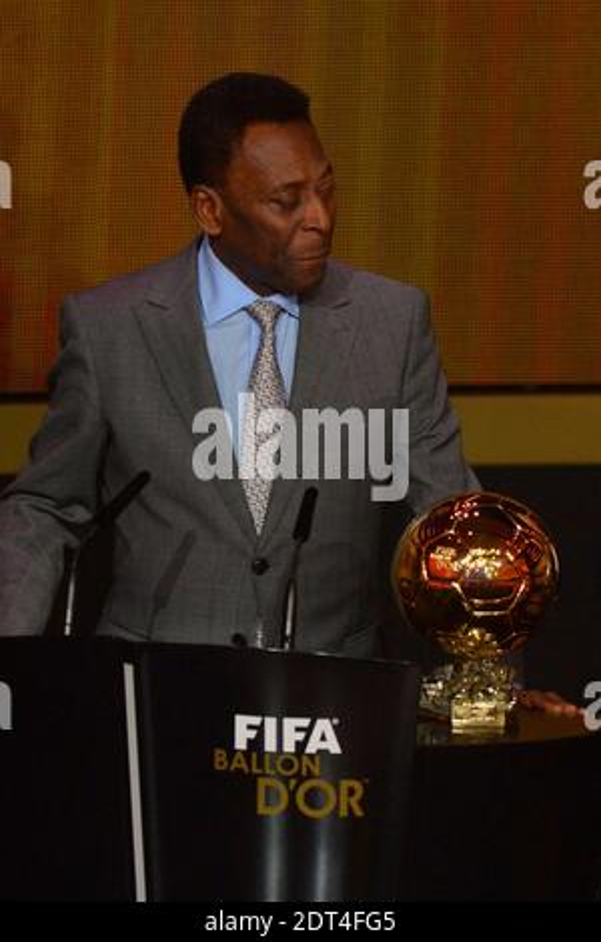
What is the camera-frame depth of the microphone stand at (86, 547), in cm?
644.5
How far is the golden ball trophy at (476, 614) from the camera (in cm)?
610.2
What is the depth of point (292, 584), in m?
6.512
